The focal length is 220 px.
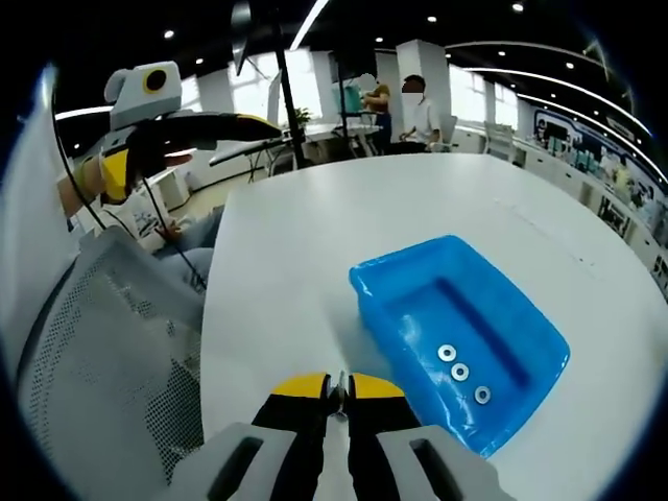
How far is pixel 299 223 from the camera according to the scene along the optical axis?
358 millimetres

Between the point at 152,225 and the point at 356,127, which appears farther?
the point at 356,127

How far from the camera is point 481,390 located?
0.410 ft

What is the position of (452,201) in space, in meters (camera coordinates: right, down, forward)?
(0.226, -0.126, 0.379)

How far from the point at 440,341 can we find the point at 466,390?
0.051 m

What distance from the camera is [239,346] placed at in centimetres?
18.8

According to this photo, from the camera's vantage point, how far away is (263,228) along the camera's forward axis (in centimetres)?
36.1

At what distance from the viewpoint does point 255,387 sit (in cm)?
15.5

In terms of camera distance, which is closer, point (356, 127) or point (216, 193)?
point (356, 127)

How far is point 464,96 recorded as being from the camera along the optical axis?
3141 millimetres

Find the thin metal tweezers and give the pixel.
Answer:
(338,389)

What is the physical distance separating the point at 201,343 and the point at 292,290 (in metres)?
0.118

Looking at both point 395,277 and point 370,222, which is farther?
point 370,222

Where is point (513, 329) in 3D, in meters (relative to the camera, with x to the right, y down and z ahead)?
(0.151, 0.054, 0.140)

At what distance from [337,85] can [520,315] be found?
2102mm

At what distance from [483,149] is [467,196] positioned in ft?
8.857

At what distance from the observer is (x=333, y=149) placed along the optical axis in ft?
8.108

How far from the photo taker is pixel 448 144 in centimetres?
167.4
